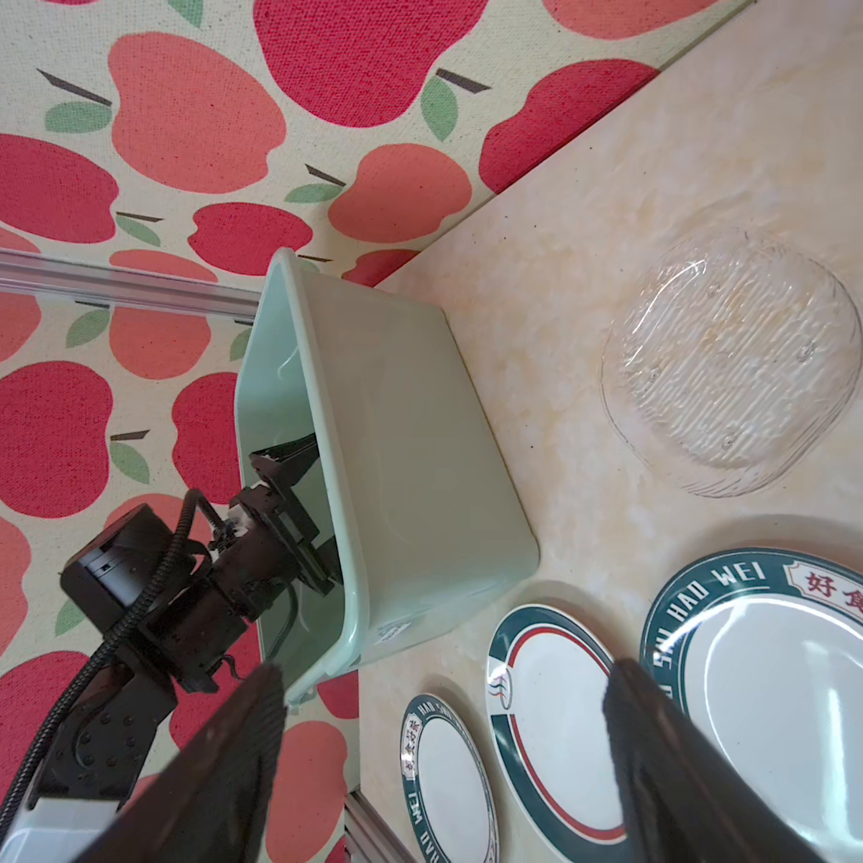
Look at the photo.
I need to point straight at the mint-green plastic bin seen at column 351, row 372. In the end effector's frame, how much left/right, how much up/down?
left by 7.5 centimeters; down by 7.2 centimeters

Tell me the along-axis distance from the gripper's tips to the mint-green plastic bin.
32.6 centimeters

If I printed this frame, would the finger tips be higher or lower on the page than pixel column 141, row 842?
higher

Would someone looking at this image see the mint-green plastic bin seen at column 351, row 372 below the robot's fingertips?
no

